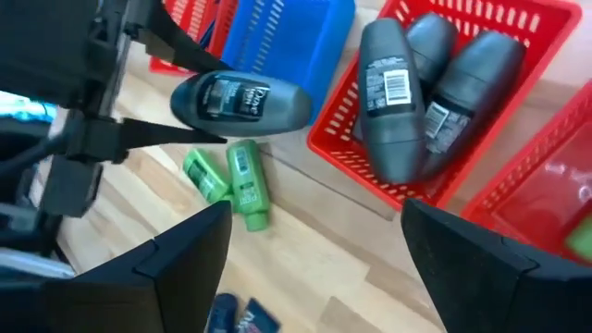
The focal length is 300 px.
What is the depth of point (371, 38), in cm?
20.4
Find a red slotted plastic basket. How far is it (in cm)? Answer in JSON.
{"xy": [518, 27], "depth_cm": 19.7}
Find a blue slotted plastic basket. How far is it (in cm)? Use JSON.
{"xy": [291, 37], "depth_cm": 33.2}
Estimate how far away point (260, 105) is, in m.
0.191
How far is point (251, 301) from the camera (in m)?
0.323
